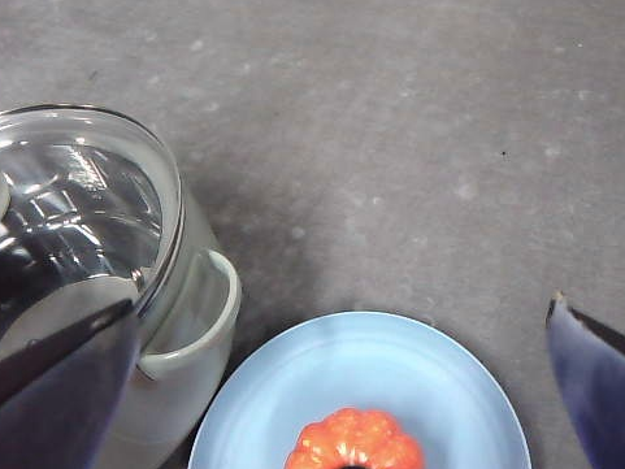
### Cutting the print down the middle and keeping only the right piece, would you still have most of the lid?
no

### If the robot visits the lid first and then the orange pumpkin, which way does it travel between them, left or right?
right

